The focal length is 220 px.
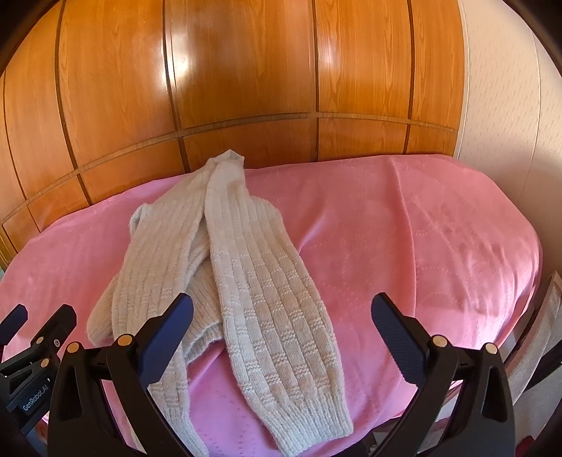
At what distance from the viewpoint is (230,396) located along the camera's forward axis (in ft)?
0.524

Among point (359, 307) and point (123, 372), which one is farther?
point (359, 307)

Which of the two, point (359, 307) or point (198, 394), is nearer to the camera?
point (198, 394)

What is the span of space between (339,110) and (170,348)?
1.988 ft

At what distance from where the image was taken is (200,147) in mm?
468

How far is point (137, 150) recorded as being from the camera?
0.417 meters

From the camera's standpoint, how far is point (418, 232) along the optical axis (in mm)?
323

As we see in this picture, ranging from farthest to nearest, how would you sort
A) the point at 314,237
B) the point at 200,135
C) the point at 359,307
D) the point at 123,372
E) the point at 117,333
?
the point at 200,135
the point at 314,237
the point at 359,307
the point at 117,333
the point at 123,372

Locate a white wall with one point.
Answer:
(499, 105)

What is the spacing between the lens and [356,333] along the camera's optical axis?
0.692 feet

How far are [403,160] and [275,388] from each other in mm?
660

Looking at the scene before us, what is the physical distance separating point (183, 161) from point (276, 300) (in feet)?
1.384

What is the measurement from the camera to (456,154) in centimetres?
65.1

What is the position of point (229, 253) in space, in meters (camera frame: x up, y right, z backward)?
(-0.025, -0.060, -0.254)

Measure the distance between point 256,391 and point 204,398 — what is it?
0.056 metres

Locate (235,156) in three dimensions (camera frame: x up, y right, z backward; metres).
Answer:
(0.187, -0.106, -0.498)

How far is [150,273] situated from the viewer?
0.215 metres

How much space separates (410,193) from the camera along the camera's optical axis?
0.422m
